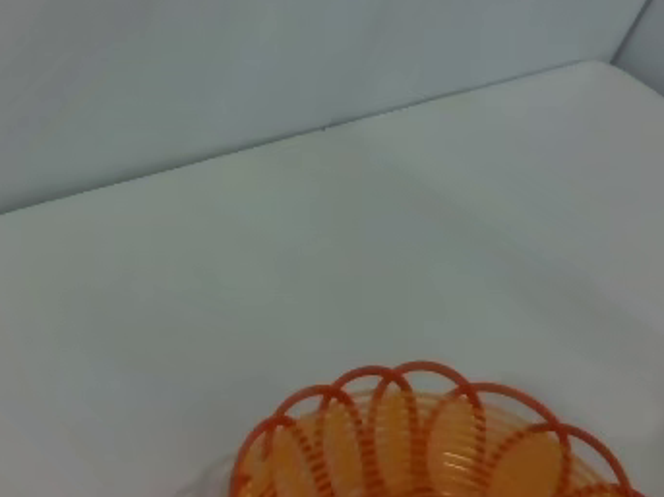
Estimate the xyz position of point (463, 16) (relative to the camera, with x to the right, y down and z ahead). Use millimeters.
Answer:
(80, -142, 735)

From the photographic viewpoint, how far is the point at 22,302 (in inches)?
18.85

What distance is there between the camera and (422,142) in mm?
744

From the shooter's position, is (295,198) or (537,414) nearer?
(537,414)

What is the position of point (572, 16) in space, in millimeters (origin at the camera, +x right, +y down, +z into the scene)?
(169, -165, 862)

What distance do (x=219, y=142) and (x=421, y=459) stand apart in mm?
228

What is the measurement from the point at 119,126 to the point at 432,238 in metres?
0.194

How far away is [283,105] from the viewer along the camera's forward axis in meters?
0.652

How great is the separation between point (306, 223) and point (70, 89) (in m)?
0.159

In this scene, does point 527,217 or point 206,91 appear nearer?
point 206,91

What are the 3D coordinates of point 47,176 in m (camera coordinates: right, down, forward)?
(-0.132, -0.033, 0.538)

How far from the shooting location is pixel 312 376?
0.516 meters

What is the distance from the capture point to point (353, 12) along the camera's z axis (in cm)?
63.6

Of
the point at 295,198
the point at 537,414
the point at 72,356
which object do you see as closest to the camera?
the point at 72,356

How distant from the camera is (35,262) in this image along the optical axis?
0.504 meters

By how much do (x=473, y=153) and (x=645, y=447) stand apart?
9.75 inches

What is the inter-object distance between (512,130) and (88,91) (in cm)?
37.5

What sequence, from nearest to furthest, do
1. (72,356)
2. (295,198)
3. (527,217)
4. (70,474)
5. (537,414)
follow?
1. (70,474)
2. (72,356)
3. (537,414)
4. (295,198)
5. (527,217)

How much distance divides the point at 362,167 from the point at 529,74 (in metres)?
0.247

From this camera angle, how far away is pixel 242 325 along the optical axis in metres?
0.526

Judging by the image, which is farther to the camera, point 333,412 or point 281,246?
point 281,246

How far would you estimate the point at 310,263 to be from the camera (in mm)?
588

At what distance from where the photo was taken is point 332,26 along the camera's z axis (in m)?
0.629
